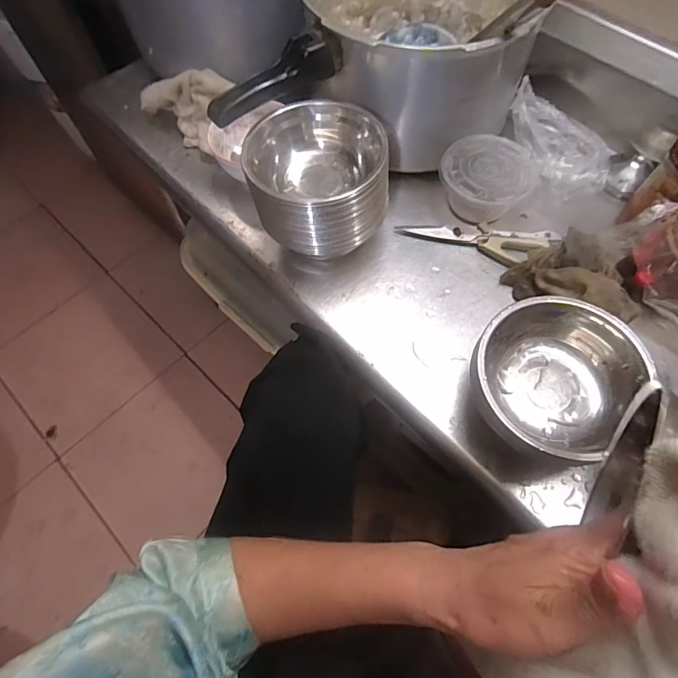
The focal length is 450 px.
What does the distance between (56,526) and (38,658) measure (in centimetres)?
102.0

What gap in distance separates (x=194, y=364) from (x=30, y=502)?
1.617ft

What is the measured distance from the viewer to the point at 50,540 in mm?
1024

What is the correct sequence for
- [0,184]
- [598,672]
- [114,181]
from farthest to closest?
[0,184] > [114,181] > [598,672]

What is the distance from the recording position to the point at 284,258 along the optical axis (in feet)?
1.87

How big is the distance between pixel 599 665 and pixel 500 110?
0.59m

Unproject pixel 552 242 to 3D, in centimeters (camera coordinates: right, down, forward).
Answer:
(25.9, -11.6, 54.1)

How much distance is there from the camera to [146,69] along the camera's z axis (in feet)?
2.22

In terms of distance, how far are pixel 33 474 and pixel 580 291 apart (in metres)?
1.26

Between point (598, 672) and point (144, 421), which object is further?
point (144, 421)

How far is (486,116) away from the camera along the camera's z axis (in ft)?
1.88

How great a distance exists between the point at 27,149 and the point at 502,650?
195.5cm

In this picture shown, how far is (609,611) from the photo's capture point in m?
0.18

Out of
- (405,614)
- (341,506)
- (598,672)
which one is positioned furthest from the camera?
(341,506)

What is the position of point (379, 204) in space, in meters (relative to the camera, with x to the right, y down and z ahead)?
(0.044, -0.148, 0.491)

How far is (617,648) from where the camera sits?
192mm

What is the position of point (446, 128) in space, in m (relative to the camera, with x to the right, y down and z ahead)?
(0.136, -0.265, 0.564)

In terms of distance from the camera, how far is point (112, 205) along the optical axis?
1.50 metres

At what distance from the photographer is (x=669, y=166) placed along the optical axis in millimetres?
479

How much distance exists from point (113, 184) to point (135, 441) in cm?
78.2

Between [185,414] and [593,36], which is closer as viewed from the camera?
[593,36]

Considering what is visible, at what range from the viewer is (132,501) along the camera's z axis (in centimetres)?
108.3

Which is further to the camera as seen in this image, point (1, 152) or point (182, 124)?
point (1, 152)
